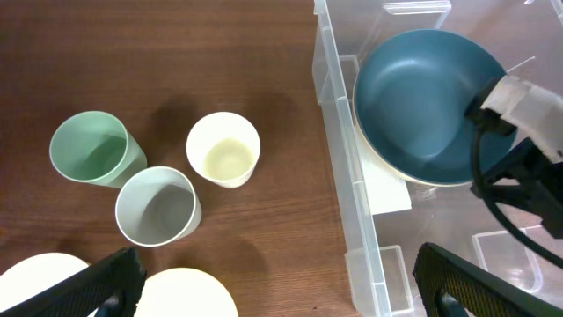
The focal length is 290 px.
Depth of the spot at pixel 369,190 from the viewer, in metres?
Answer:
0.378 m
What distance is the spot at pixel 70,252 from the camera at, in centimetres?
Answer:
33.5 cm
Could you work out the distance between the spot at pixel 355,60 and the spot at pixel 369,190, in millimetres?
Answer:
200 mm
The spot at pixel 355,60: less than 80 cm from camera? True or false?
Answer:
True
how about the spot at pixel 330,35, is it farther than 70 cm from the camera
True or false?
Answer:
False
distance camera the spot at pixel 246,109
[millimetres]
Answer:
407 mm
